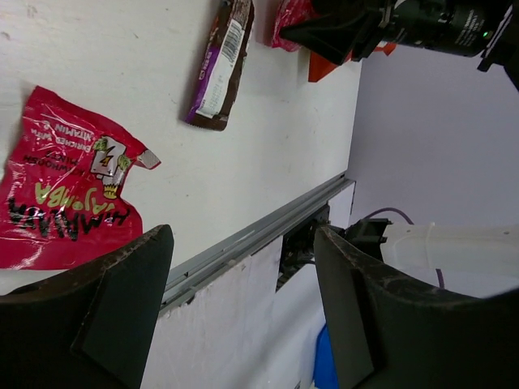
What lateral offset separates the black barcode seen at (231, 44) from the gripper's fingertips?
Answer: 1.5 centimeters to the left.
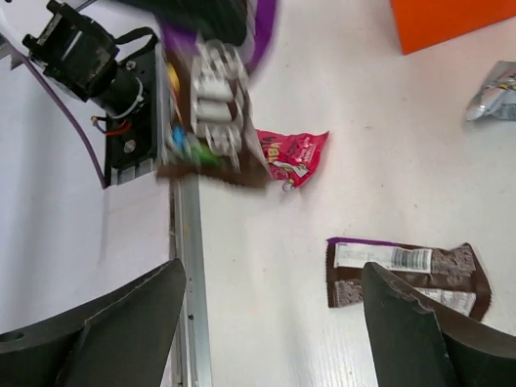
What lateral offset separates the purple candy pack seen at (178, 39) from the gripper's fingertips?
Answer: 4.2 centimeters to the left.
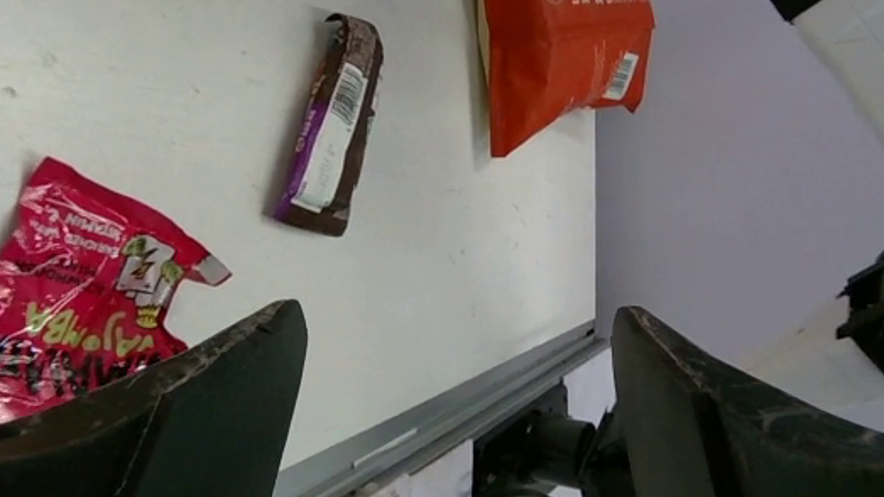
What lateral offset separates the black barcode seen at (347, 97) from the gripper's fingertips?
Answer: 6.9 centimeters to the left.
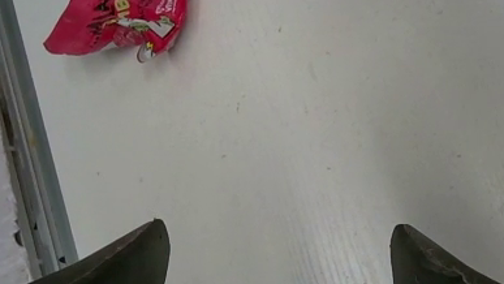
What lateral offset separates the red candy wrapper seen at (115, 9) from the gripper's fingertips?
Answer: 12.9 centimeters to the left.
